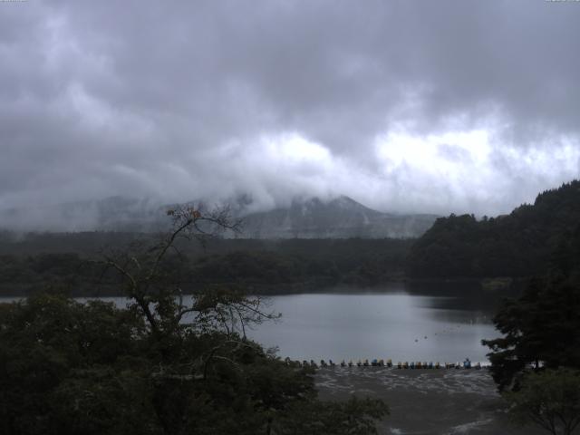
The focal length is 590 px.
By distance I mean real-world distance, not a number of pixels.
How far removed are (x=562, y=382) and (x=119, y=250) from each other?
39.9 ft

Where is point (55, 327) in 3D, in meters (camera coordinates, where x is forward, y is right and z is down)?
(12.02, -4.74, 2.23)

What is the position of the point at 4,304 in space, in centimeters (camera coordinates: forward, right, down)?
(1612, -773, 235)

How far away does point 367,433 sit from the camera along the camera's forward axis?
856 cm

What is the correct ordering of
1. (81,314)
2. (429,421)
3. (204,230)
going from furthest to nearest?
1. (429,421)
2. (81,314)
3. (204,230)

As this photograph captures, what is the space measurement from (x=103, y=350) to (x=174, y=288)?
2.74 m

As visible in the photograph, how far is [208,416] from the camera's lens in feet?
27.0

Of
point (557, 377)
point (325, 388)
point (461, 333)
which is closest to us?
point (557, 377)

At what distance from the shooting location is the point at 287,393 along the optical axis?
41.8 ft

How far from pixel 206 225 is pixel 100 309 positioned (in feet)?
13.1

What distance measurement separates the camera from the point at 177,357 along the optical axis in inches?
362

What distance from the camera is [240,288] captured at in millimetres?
9359

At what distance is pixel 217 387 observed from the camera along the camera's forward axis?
9.11 metres

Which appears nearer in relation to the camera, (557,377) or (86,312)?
(86,312)

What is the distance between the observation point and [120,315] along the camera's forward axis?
38.2 feet

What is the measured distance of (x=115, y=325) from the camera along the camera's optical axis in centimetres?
1140

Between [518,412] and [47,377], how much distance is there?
12.1 metres

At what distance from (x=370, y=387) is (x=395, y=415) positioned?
5.75 metres

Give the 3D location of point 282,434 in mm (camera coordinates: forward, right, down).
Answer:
(8352, -108, 3048)

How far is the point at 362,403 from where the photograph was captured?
875cm

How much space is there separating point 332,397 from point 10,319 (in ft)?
54.5

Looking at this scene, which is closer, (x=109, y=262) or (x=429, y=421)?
(x=109, y=262)

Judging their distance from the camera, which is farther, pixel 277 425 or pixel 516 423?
pixel 516 423
